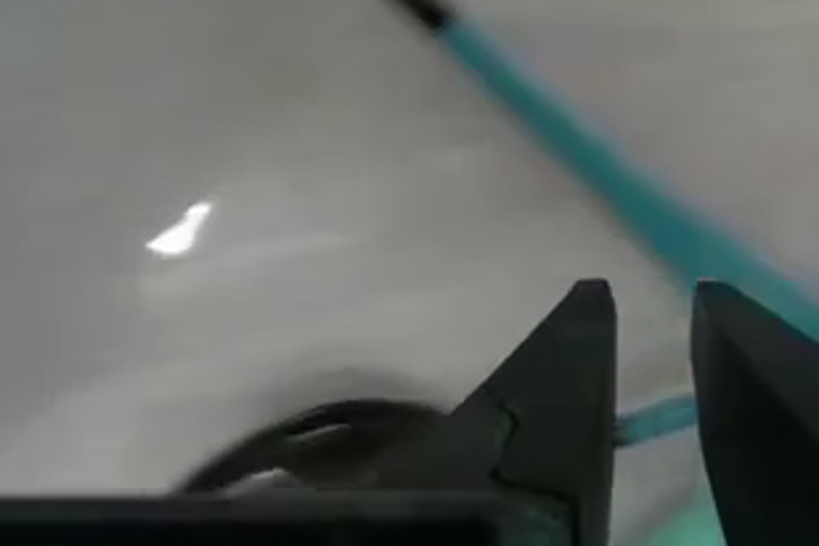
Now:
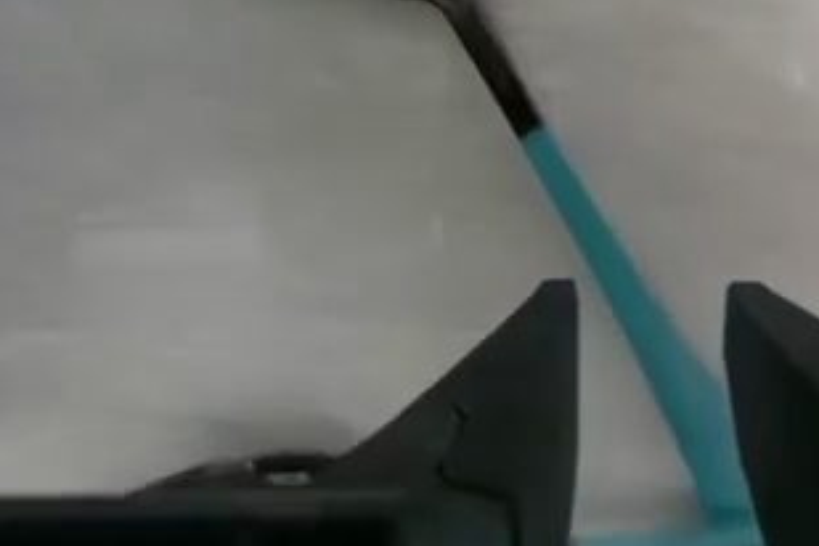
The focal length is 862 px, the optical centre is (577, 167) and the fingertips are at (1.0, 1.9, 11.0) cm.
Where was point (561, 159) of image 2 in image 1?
[488, 50]
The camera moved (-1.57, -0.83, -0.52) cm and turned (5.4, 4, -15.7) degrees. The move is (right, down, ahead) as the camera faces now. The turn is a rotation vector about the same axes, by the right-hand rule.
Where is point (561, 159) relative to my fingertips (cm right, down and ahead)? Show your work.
In image 1: (488, 50)
Lens distortion: small
With the camera's turn undone = (488, 50) rotated by (-5.4, -4, 15.7) degrees = (453, 103)
Parallax in x = 453 - 561 = -108 px
Pixels from centre = 453 - 577 = -124 px
Depth = (focal length * move right - pixels from centre * move ahead) / parallax = (862 * (-1.57) - (-124) * (-0.52)) / (-108) = (-1353.34 - 64.48) / (-108) = -1417.82 / (-108) = 13.1 cm
Right of the camera = (x - centre x) * depth / focal length = (561 - 577) * 13.1 / 862 = -0.2 cm
Down from the camera = (y - centre y) * depth / focal length = (159 - 167) * 13.1 / 862 = -0.1 cm
From the fingertips = (right, down, depth) - fingertips = (-0.2, -0.1, 13.1) - (1.0, 1.9, 11.0) = (-1.2, -2.0, 2.1) cm
Is that point where the fingertips would close? no
